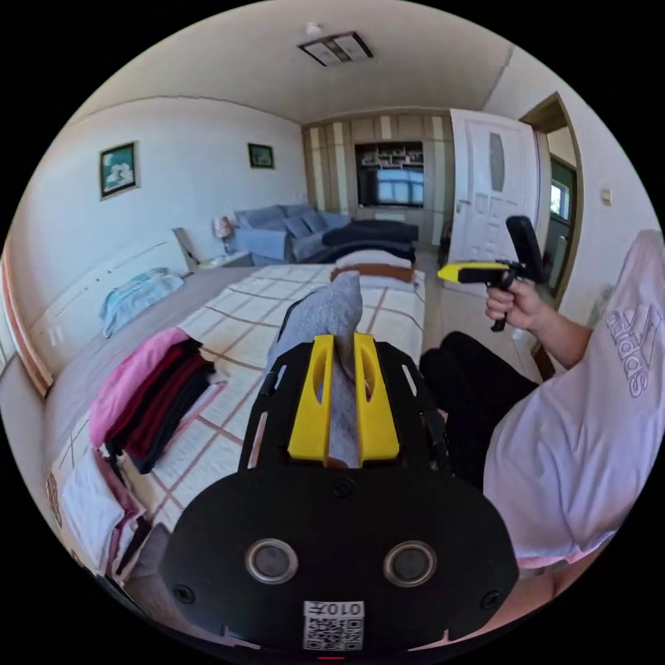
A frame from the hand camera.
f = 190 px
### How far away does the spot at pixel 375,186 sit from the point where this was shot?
323.7 centimeters

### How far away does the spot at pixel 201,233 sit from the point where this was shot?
196.0 centimeters

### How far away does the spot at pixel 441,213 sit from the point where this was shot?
293.4 centimeters

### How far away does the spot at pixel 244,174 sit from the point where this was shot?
217.1 centimeters

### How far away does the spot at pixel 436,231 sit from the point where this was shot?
319.2 centimeters

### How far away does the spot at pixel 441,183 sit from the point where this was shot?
257.3 centimeters

